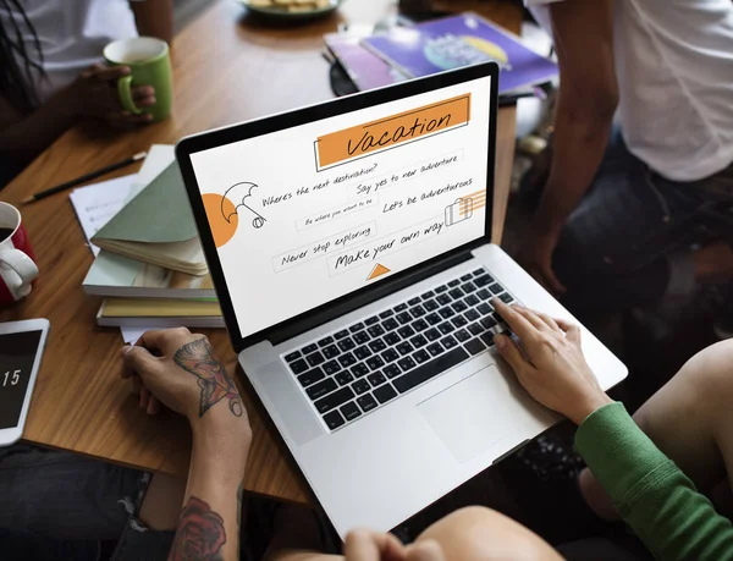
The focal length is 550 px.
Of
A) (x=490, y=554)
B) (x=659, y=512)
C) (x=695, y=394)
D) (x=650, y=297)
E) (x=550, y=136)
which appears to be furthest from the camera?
(x=550, y=136)

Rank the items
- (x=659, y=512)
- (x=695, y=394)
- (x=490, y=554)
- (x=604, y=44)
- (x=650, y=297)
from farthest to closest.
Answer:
(x=650, y=297) → (x=604, y=44) → (x=695, y=394) → (x=659, y=512) → (x=490, y=554)

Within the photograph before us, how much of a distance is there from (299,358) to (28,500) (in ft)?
1.50

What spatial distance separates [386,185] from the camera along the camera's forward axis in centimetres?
69

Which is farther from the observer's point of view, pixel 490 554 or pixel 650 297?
pixel 650 297

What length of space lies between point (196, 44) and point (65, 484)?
3.14 feet

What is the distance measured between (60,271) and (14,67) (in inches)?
24.1

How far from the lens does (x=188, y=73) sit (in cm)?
117

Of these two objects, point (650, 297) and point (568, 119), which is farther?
point (650, 297)

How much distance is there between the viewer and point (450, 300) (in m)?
0.75

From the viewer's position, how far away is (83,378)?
0.66m

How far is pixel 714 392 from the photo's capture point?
70cm

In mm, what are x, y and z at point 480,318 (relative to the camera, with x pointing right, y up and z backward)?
(153, -51, -741)

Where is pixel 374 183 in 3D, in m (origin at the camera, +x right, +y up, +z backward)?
(0.01, 0.12, -0.68)

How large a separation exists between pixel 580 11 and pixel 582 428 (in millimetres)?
726

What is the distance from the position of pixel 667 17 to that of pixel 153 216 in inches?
37.7

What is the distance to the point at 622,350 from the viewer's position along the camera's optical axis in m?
1.49

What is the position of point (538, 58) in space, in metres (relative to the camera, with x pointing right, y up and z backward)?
(0.36, 0.46, -1.15)

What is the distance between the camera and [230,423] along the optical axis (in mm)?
598

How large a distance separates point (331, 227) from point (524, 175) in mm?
1431

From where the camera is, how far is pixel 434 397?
25.7 inches

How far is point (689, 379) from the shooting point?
740mm

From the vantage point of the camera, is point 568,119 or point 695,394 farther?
point 568,119
